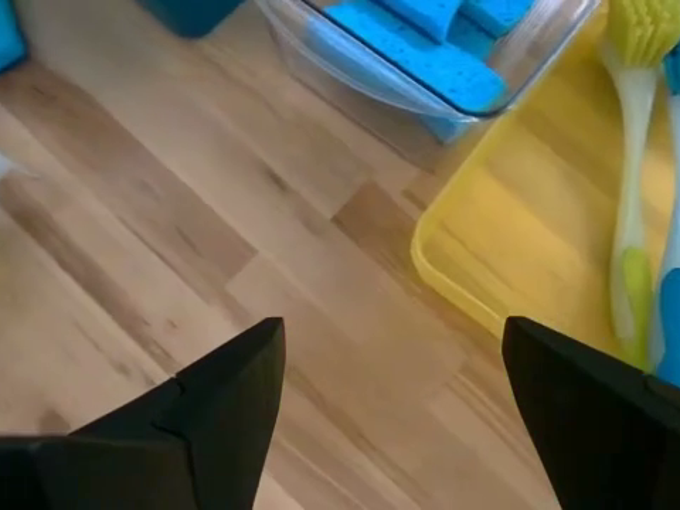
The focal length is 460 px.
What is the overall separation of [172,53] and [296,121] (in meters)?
0.097

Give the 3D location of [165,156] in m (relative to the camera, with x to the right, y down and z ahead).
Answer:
(-0.111, -0.063, 0.294)

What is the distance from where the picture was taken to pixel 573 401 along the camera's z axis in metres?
0.076

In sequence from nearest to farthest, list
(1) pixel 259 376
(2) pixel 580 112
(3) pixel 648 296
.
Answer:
(1) pixel 259 376 → (3) pixel 648 296 → (2) pixel 580 112

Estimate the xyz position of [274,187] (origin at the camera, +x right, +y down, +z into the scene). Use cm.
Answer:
(-4.1, -4.2, 29.0)

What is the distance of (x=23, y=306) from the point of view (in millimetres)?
278

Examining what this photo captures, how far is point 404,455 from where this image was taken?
0.856 ft

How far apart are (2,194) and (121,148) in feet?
0.254

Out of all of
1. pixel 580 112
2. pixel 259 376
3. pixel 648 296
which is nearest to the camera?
pixel 259 376

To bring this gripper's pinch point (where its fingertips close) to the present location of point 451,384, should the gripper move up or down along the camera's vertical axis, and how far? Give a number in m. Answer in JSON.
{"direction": "down", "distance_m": 0.058}

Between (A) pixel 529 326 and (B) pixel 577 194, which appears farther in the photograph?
(B) pixel 577 194

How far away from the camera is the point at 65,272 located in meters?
0.281

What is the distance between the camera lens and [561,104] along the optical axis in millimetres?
297

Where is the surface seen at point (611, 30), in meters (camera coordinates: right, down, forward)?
(0.167, -0.138, 0.272)

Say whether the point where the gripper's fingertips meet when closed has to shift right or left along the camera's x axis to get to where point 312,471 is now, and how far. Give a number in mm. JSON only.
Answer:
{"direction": "left", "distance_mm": 30}

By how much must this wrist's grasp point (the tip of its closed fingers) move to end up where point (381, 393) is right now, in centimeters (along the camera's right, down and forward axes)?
(1.0, 6.2, 15.9)

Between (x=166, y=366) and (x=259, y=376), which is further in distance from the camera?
(x=166, y=366)

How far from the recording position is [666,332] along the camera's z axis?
237 mm

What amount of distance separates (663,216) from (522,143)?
0.328 feet

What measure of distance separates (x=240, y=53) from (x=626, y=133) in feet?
0.825

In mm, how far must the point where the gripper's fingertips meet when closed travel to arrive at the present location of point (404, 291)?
171

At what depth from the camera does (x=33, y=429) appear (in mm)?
265

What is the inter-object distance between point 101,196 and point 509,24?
0.894 feet

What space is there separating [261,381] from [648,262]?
0.269 meters

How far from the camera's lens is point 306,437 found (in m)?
0.263

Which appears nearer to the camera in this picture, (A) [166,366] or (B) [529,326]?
(B) [529,326]

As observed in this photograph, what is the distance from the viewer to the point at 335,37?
9.59 inches
